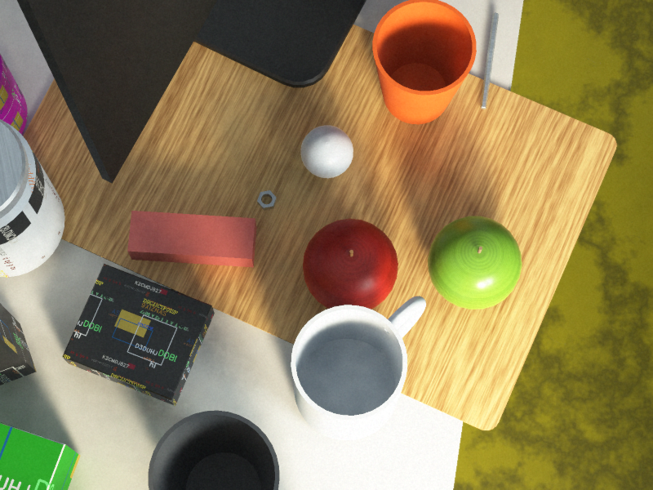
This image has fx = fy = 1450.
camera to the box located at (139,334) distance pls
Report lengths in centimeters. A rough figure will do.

around 105cm

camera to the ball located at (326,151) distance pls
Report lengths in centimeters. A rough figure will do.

around 107cm

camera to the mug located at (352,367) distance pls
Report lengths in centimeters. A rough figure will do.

around 107cm

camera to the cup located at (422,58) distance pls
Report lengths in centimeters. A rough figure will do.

around 112cm

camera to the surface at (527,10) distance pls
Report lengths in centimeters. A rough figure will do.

around 200cm

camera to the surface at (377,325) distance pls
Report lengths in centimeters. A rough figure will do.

around 100cm

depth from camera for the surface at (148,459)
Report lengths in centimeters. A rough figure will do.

around 105cm

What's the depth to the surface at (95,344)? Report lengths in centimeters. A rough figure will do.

around 105cm

